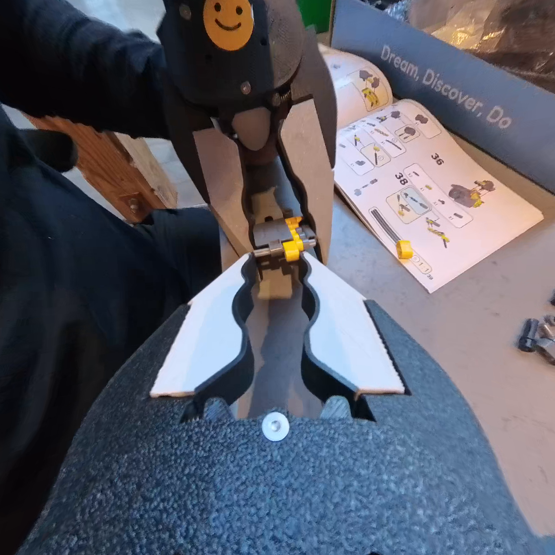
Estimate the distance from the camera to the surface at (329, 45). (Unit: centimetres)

The camera is separated from the surface at (329, 45) by 29.5 cm.

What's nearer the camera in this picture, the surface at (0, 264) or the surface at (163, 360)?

In the depth comparison of the surface at (0, 264) and the surface at (163, 360), the closer one is the surface at (163, 360).

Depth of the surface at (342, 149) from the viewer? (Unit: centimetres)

The surface at (342, 149) sits 22.0 cm from the camera.

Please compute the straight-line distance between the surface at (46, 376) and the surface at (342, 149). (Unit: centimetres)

Measured point to point, the surface at (46, 376) and the surface at (342, 149) are 27.8 cm apart.

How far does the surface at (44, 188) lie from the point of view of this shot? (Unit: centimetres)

The camera is separated from the surface at (44, 188) by 17.9 cm.

